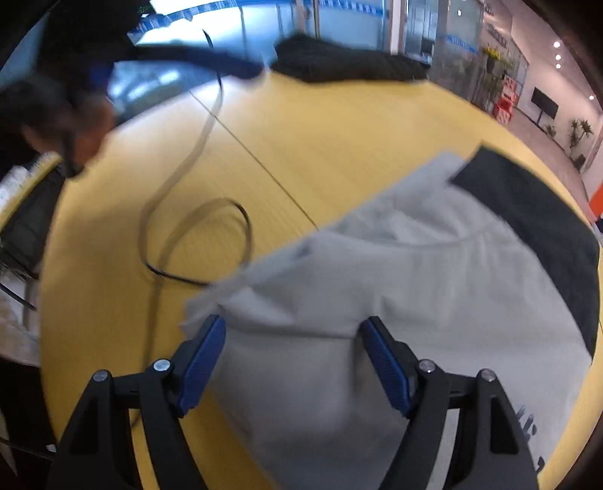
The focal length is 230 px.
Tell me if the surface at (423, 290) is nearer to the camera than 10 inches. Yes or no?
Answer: Yes
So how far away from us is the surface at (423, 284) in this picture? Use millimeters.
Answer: About 148 millimeters.
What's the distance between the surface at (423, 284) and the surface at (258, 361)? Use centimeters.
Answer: roughly 12.5 centimeters
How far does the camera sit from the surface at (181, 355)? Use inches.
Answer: 3.3 inches or so.
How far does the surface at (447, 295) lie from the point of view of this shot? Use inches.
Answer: Estimated at 5.7 inches.
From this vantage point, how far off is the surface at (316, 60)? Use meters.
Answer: The depth is 0.424 meters.
